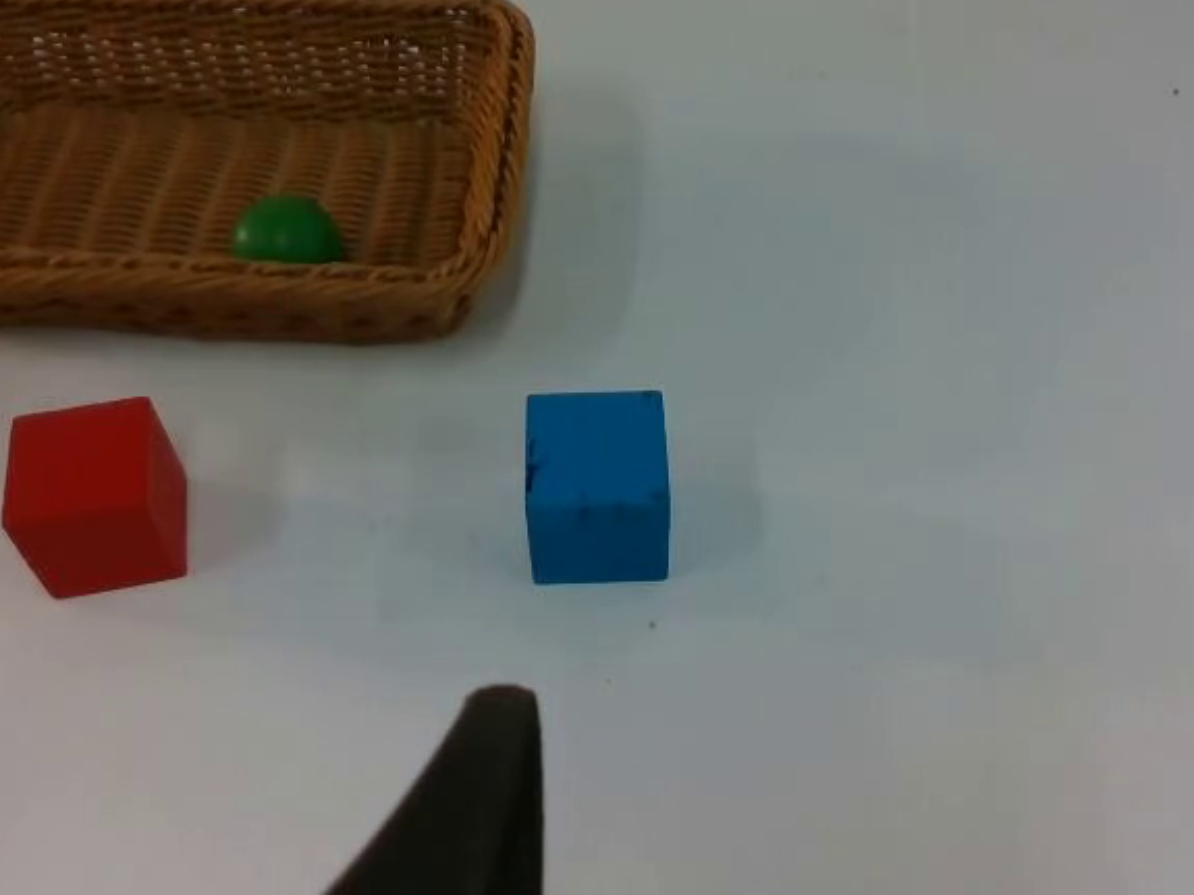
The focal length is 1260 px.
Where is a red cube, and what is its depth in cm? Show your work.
Location: (96, 484)
Edges: (80, 408), (107, 589)
Span in the image = √((107 - 80)² + (589 - 408)²) = 183 px
True span ≈ 6.6 cm
Depth = focal length · true span / span in the image = 1260 · 6.6 / 183 = 45.4 cm
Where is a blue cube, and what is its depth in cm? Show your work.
Location: (594, 447)
Edges: (594, 393), (600, 579)
Span in the image = √((600 - 594)² + (579 - 393)²) = 186 px
True span ≈ 6.7 cm
Depth = focal length · true span / span in the image = 1260 · 6.7 / 186 = 45.4 cm
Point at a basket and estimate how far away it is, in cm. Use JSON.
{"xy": [115, 121], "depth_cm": 61.9}
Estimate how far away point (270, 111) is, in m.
0.618
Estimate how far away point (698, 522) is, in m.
0.477
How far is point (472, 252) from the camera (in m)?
0.482
